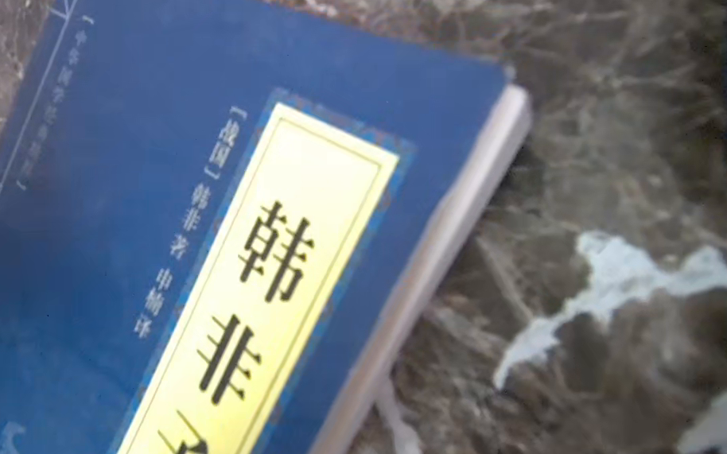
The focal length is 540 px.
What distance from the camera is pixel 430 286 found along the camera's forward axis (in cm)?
9.8

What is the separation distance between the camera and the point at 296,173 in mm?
102

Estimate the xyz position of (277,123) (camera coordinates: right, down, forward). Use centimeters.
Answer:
(-1.8, -1.9, 10.5)

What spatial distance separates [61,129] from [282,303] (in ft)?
0.27

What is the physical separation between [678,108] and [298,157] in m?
0.06

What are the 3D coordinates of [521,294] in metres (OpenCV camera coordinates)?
(0.026, 0.011, 0.104)

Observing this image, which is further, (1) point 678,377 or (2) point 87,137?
(2) point 87,137

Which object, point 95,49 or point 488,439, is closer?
point 488,439

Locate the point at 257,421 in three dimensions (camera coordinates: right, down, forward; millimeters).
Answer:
(-20, 34, 96)

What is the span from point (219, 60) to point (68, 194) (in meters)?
0.05

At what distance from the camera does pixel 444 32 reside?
0.370 feet

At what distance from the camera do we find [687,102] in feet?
0.33

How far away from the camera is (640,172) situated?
10.1cm

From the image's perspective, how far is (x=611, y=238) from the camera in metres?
0.10

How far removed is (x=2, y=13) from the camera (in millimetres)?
157

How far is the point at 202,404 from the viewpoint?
3.98 inches

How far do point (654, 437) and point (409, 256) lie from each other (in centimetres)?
4.6

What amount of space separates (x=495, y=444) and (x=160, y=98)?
9.7 centimetres

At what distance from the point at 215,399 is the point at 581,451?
64 millimetres

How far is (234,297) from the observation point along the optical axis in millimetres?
102

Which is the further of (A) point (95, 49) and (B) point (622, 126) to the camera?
(A) point (95, 49)
